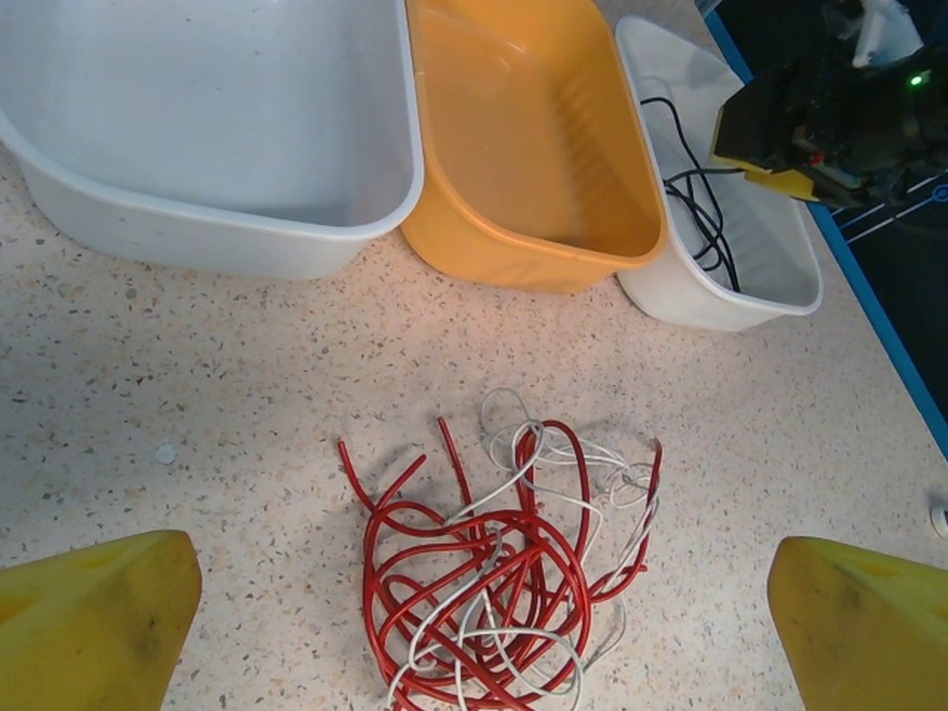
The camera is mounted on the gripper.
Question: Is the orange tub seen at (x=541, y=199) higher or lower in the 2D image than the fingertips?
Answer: Higher.

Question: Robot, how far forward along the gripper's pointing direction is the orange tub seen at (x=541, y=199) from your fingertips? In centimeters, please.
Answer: 33.4 cm.

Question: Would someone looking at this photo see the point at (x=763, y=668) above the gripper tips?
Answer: No.

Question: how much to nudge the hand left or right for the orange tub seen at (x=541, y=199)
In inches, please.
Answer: Right: 1.5 in.

